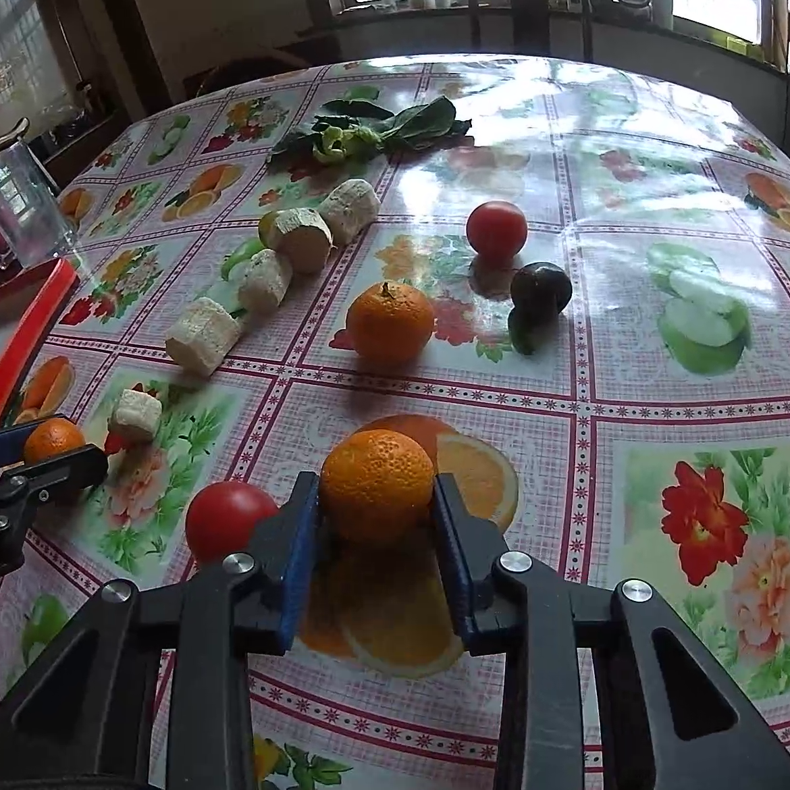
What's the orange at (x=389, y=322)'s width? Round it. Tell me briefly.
roughly 3 centimetres
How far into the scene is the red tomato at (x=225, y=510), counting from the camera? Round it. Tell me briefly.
Roughly 11 centimetres from the viewpoint.
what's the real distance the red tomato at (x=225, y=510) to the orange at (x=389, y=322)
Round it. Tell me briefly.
Roughly 9 centimetres in a straight line.
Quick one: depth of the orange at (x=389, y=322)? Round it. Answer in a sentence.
The orange at (x=389, y=322) sits about 16 centimetres away.
